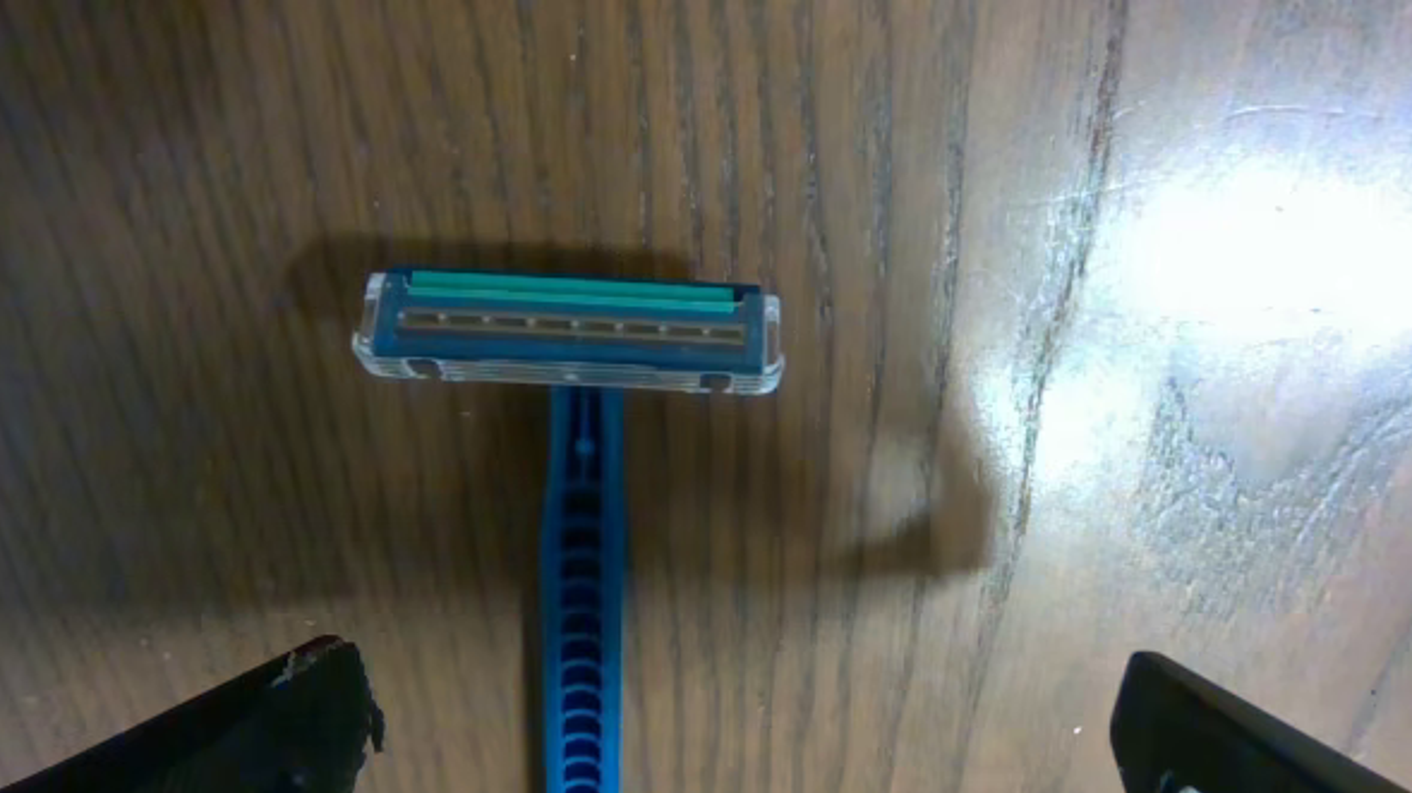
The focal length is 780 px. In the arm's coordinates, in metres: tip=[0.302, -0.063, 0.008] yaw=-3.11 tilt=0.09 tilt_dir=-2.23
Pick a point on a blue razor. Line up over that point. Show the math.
Blue razor: pixel (598, 336)
Going straight down, the gripper lands at: (722, 611)
Error right in the picture ~ -0.015 m
Error up in the picture ~ 0.046 m
Picture right, in the arm's axes = (cos(yaw), sin(yaw)) = (cos(-3.11), sin(-3.11)) = (-1.000, -0.032)
Picture up, in the arm's axes = (-sin(yaw), cos(yaw)) = (0.032, -1.000)
Move = error right * picture right + error up * picture up = -0.015 * (-1.000, -0.032) + 0.046 * (0.032, -1.000) = (0.016, -0.046) m
New position = tip + move = (0.302, -0.063) + (0.016, -0.046) = (0.318, -0.109) m
Length of the move = sqrt(0.016**2 + (-0.046)**2) = 0.049 m
Lined up before moving (within 0.02 m)? 0.049 >= 0.02, so no
